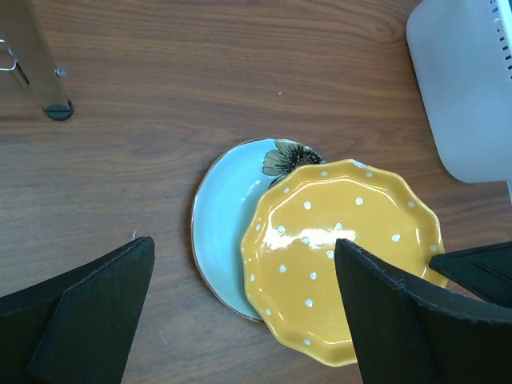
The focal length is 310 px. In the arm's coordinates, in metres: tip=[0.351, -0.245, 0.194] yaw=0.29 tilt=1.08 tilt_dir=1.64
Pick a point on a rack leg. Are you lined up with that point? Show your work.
Rack leg: pixel (46, 80)
Where the gripper would land if lowered vertically: (181, 251)
Gap right in the image ≈ -0.117 m
Gap up in the image ≈ 0.123 m
Image right, in the arm's axes = (cos(yaw), sin(yaw)) = (cos(0.29), sin(0.29)) = (0.958, 0.286)
Image up, in the arm's axes = (-sin(yaw), cos(yaw)) = (-0.286, 0.958)
Move = gap right * image right + gap up * image up = -0.117 * (0.958, 0.286) + 0.123 * (-0.286, 0.958) = (-0.147, 0.084) m
New position = tip + move = (0.351, -0.245) + (-0.147, 0.084) = (0.204, -0.161) m
Distance to move = sqrt((-0.147)^2 + 0.084^2) = 0.169 m
Lined up (within 0.02 m)? 0.169 >= 0.02, so no
